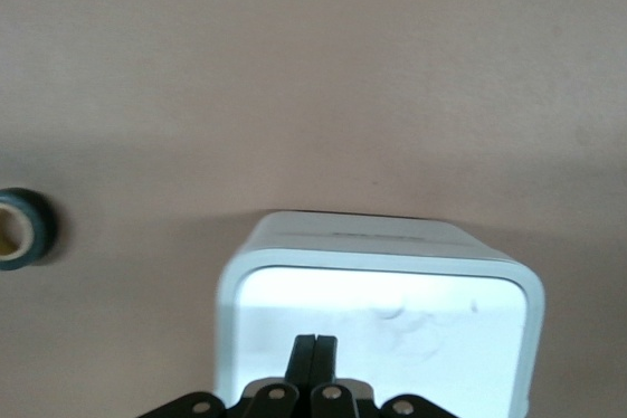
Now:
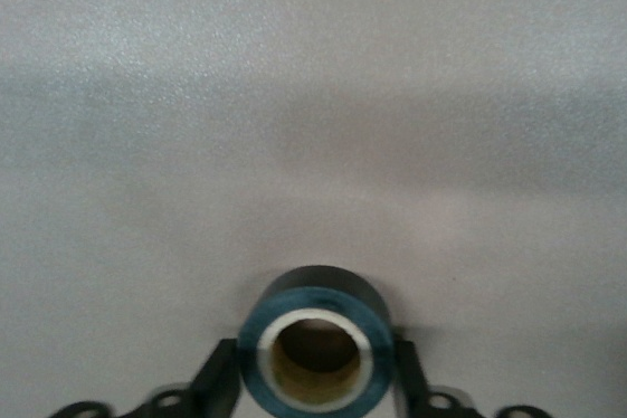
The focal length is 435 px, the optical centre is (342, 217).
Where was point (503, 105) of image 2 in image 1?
[88, 108]
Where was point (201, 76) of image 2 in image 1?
out of view
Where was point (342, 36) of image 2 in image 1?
[6, 74]
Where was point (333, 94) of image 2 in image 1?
[5, 101]
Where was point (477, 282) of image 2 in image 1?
[92, 195]
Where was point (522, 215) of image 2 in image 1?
[107, 160]
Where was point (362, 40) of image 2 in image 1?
[16, 76]
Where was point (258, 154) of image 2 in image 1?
out of view
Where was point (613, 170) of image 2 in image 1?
[145, 138]
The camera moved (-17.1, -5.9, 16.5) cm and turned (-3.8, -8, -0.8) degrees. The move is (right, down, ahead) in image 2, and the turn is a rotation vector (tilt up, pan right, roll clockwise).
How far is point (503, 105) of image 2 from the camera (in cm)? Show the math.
Match in image 1: (88, 108)
Lens distortion: small
Without the rotation = (88, 108) rotated by (3.8, 8, 0.8) degrees = (162, 82)
Shift in x = 162 - 503 = -341 px
Pixels from centre = 162 - 342 = -180 px
Depth = (focal length * move right - pixels from centre * move ahead) / shift = (435 * (-17.1) - (-180) * 16.5) / (-341) = (-7438.5 - (-2970)) / (-341) = -4468.5 / (-341) = 13.1 cm
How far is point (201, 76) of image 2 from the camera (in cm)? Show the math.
Match in image 1: out of view, so can't triangulate
Depth by eye ~ 13.4 cm
